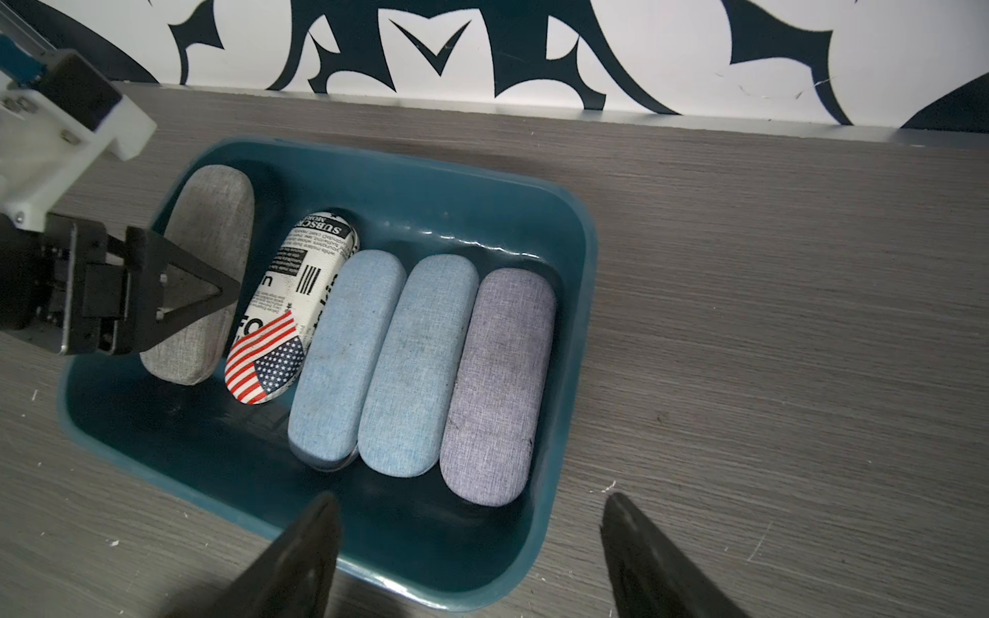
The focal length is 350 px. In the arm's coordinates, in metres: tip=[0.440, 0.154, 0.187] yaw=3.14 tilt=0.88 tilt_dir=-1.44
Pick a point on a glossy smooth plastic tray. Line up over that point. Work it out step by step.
Glossy smooth plastic tray: pixel (482, 192)
Where the gripper would land: (512, 489)
Offset right in the picture ≈ -0.013 m
Offset up in the picture ≈ 0.191 m
Picture right, in the arm's axes = (cos(yaw), sin(yaw)) = (cos(3.14), sin(3.14)) = (-1.000, 0.002)
Picture up, in the arm's axes = (-sin(yaw), cos(yaw)) = (-0.002, -1.000)
Move = offset right × picture right + offset up × picture up = -0.013 × (-1.000, 0.002) + 0.191 × (-0.002, -1.000) = (0.013, -0.191) m
Goal = tip + move = (0.440, 0.154) + (0.013, -0.191) = (0.453, -0.037) m
Length of the move = √(0.013² + (-0.191)²) = 0.191 m
Already lined up (within 0.02 m)? 0.191 ≥ 0.02, so no
